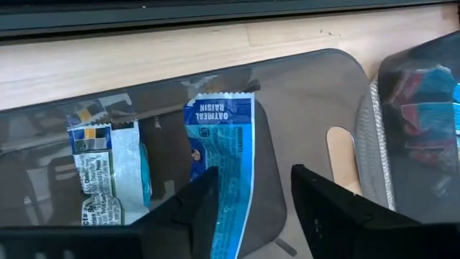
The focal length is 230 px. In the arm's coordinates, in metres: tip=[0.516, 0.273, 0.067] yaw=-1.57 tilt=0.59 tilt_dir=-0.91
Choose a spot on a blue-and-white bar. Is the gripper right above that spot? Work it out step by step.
Blue-and-white bar: pixel (99, 169)
Where the gripper would land: (210, 160)
Error right in the picture ≈ -0.065 m
Error up in the picture ≈ 0.001 m
Picture right, in the arm's axes = (cos(yaw), sin(yaw)) = (cos(-1.57), sin(-1.57)) = (0.001, -1.000)
Picture up, in the arm's axes = (-sin(yaw), cos(yaw)) = (1.000, 0.001)
Move = error right * picture right + error up * picture up = -0.065 * (0.001, -1.000) + 0.001 * (1.000, 0.001) = (0.001, 0.065) m
New position = tip + move = (0.516, 0.273) + (0.001, 0.065) = (0.517, 0.338) m
Distance to move = sqrt(0.001^2 + 0.065^2) = 0.065 m
Lined up (within 0.02 m)? 0.065 >= 0.02, so no
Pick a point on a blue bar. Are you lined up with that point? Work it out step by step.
Blue bar: pixel (224, 162)
Where the gripper would land: (210, 160)
Error right in the picture ≈ -0.015 m, after correcting for the viewing angle (in raw pixels, the point is right of the landing spot)
Error up in the picture ≈ 0.006 m
Picture right, in the arm's axes = (cos(yaw), sin(yaw)) = (cos(-1.57), sin(-1.57)) = (0.001, -1.000)
Picture up, in the arm's axes = (-sin(yaw), cos(yaw)) = (1.000, 0.001)
Move = error right * picture right + error up * picture up = -0.015 * (0.001, -1.000) + 0.006 * (1.000, 0.001) = (0.006, 0.015) m
New position = tip + move = (0.516, 0.273) + (0.006, 0.015) = (0.522, 0.288) m
Distance to move = sqrt(0.006^2 + 0.015^2) = 0.016 m
Lined up (within 0.02 m)? 0.016 < 0.02, so yes
